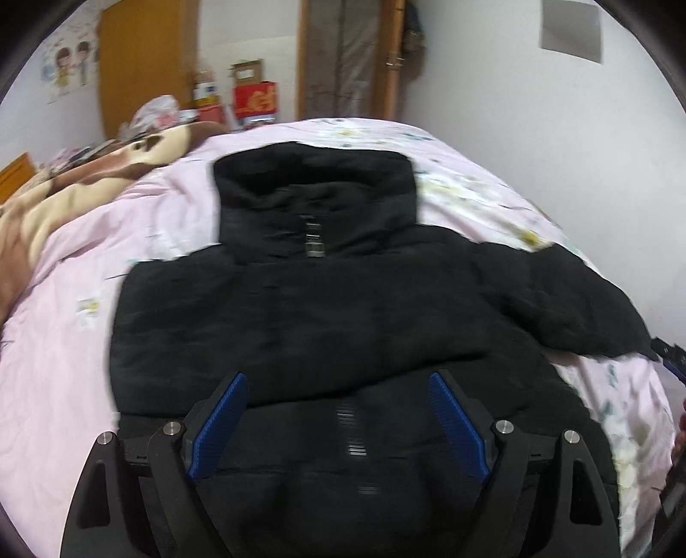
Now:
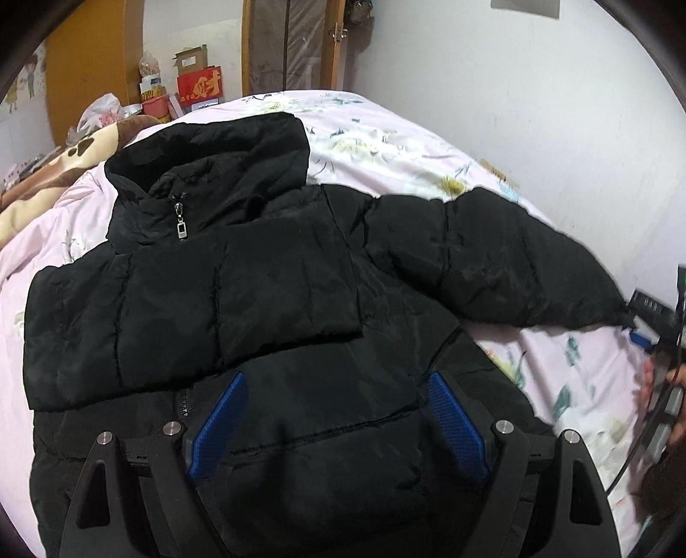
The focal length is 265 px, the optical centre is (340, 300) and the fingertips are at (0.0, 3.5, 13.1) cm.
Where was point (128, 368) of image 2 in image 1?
[292, 377]
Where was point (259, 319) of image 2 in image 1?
[421, 339]
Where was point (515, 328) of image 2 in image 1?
[576, 355]
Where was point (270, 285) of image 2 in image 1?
[427, 313]
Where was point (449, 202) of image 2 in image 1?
[534, 254]
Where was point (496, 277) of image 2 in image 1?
[570, 317]
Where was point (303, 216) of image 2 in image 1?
[429, 254]
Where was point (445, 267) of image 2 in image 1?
[541, 309]
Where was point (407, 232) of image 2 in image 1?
[509, 277]
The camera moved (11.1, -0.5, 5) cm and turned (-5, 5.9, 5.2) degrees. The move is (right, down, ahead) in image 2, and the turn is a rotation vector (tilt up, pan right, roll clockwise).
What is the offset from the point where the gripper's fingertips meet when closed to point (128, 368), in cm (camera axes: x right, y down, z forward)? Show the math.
Same point in image 1: (292, 377)
Lens distortion: too large to triangulate
Depth ≈ 15.3 cm
Right of the camera ≈ -16.5 cm
Down from the camera ≈ 5.3 cm
From the fingertips = (right, down, depth) - fingertips = (-16.5, 5.3, 15.3) - (0.0, 3.5, 13.1) = (-16.5, 1.8, 2.2) cm
Between the fingers? no
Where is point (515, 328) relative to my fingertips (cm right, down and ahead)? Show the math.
Same point in image 1: (576, 355)
Lens distortion: too large to triangulate
Depth ≈ 21.1 cm
Right of the camera ≈ 16.7 cm
Down from the camera ≈ 2.7 cm
From the fingertips = (right, down, depth) - fingertips = (16.7, 2.7, 21.1) - (0.0, 3.5, 13.1) = (16.7, -0.8, 8.0) cm
Between the fingers? no
